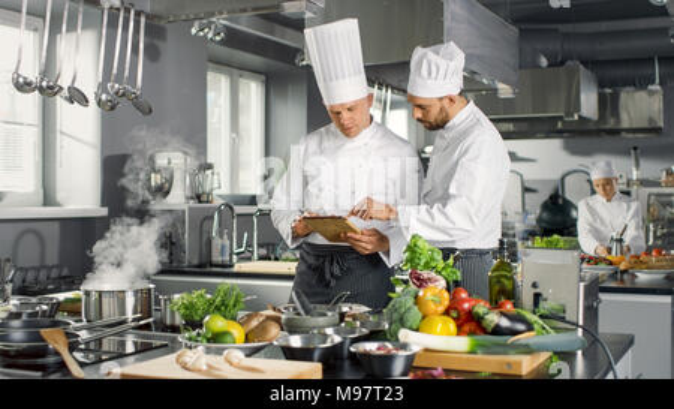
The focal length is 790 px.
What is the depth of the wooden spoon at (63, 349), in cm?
174.9
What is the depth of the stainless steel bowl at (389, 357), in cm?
165.2
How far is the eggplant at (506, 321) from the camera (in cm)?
182.9
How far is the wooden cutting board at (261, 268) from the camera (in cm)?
466.4
